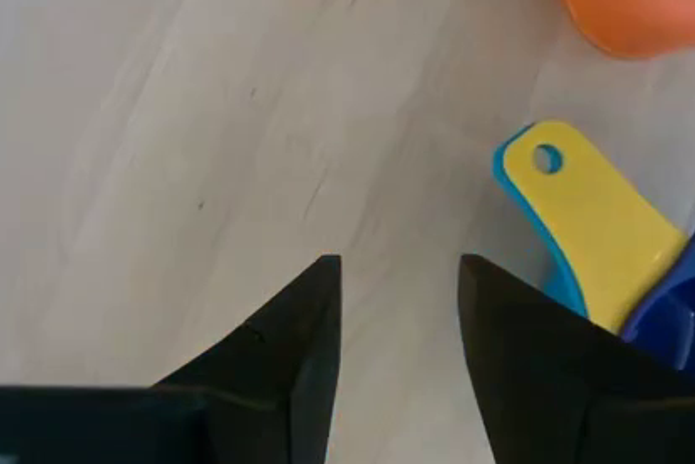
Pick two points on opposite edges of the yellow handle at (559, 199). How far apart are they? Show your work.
Real size ~ 6.3 cm
Opposite edges: (507, 147), (648, 288)
Size in pixels = sqrt((648 - 507)**2 + (288 - 147)**2) = 199 px
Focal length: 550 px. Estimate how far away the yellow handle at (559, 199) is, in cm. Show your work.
Distance = focal length * real size / size in pixels = 550 * 6.3 / 199 = 17.4 cm
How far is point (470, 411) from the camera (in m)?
0.23
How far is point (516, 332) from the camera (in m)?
0.08
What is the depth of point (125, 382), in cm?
19.9
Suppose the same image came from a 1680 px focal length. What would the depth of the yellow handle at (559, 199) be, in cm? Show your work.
Distance = focal length * real size / size in pixels = 1680 * 6.3 / 199 = 53.2 cm
